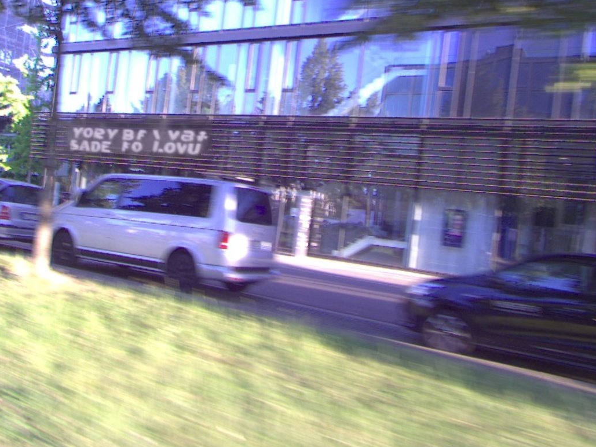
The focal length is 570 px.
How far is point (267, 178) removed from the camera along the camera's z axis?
22628 mm

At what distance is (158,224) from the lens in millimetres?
9782

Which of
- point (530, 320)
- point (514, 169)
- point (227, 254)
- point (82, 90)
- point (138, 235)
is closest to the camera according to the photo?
point (530, 320)

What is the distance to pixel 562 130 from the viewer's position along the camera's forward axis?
57.1 ft

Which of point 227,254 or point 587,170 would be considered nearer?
point 227,254

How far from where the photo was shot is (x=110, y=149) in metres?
25.5

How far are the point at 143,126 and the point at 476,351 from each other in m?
19.5

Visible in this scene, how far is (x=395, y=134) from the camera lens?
19.9m

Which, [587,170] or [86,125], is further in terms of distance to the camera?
[86,125]

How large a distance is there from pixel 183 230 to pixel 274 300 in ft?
7.48

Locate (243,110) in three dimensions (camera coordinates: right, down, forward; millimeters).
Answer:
(-2212, -4390, 22963)

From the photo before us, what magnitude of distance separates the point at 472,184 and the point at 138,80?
635 inches

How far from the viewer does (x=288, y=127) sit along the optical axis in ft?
70.5

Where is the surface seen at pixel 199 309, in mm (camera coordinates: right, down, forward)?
(-1282, 1069, 7339)

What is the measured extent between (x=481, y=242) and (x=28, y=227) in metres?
13.4

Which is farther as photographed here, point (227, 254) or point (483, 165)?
point (483, 165)

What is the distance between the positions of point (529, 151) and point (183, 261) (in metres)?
13.4

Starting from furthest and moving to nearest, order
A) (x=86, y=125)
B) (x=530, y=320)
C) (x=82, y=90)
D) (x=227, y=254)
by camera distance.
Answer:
(x=82, y=90)
(x=86, y=125)
(x=227, y=254)
(x=530, y=320)

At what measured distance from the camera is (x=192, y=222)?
9.46m

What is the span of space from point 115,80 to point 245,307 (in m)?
21.1

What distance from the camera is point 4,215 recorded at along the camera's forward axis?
40.4ft

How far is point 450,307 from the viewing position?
770cm

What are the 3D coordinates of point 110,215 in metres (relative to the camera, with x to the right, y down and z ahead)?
(-3.47, -0.14, 10.40)
